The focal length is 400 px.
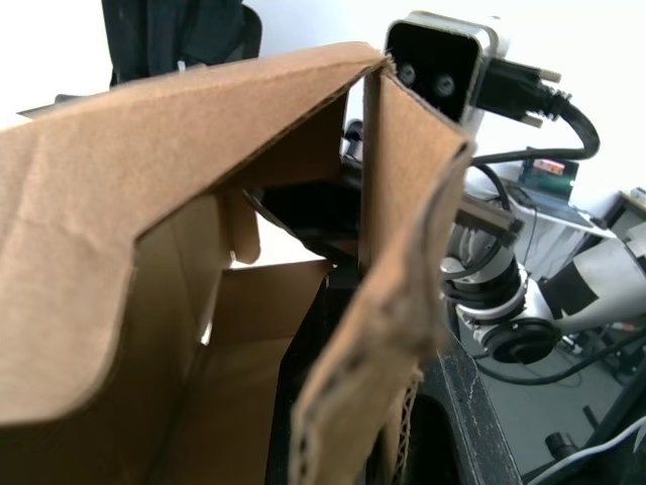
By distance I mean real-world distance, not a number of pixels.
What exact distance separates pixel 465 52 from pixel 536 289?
0.275 meters

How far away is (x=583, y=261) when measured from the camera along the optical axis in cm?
34.7

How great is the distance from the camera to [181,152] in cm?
6.1

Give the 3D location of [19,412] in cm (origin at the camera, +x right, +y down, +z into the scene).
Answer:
(-4.4, 2.5, 5.7)

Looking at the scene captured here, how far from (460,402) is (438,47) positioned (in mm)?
136

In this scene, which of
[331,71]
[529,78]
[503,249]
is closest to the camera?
[331,71]

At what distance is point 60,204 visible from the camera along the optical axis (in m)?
0.064

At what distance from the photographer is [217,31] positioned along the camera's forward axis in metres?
0.873

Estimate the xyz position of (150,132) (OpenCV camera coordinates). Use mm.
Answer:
(-27, -17, 62)

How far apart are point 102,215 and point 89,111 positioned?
0.054 feet

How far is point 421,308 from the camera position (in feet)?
0.171

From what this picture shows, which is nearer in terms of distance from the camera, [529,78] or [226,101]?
[226,101]

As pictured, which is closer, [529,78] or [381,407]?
[381,407]

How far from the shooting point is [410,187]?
0.206 ft

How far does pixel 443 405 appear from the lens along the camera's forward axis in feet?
0.204

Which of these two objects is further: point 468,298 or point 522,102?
point 468,298

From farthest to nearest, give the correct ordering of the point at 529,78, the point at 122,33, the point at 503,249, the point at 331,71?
the point at 122,33 > the point at 503,249 > the point at 529,78 > the point at 331,71

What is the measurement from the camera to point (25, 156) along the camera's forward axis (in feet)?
0.208

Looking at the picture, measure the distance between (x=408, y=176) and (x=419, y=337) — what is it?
0.084 feet

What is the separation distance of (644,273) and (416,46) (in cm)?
27.5

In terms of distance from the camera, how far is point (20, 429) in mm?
69

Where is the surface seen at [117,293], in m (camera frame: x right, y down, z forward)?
(-0.032, 0.008, 0.061)
